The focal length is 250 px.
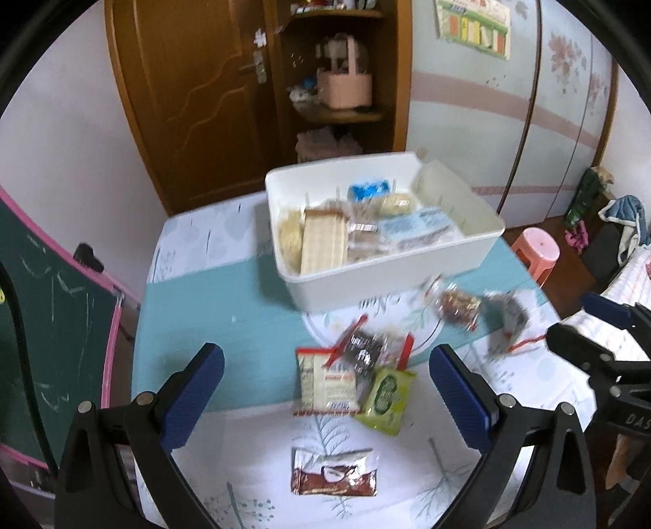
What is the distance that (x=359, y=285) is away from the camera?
285mm

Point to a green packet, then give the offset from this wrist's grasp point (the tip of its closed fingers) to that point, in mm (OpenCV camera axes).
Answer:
(387, 401), offset (65, 92, 95)

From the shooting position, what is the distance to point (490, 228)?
12.00 inches

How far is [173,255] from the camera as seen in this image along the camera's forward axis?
408 mm

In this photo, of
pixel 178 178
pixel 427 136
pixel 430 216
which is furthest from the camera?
pixel 178 178

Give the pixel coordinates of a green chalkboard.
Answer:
[49, 342]

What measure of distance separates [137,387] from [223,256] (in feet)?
0.84

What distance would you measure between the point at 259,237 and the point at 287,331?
0.620 ft

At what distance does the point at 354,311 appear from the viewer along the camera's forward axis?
0.32 metres

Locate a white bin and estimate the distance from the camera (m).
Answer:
[391, 281], 0.298 m

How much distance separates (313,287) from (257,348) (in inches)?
4.26

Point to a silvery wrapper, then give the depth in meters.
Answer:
[505, 318], 0.264 meters

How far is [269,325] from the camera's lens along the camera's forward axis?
31.1 centimetres

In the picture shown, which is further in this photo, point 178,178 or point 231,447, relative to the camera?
point 178,178

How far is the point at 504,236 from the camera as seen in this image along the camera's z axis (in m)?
1.33

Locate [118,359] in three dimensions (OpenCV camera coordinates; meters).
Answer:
(-0.785, 0.319, 0.678)

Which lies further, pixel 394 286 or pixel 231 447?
pixel 394 286

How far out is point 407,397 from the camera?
0.749ft

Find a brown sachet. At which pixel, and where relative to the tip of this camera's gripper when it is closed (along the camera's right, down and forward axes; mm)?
(334, 472), offset (10, 152, 54)

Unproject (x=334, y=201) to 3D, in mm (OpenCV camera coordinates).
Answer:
(17, -115, 377)

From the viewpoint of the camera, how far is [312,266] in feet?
1.03

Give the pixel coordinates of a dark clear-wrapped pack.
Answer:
[366,350]

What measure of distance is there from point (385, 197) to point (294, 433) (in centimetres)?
35.4
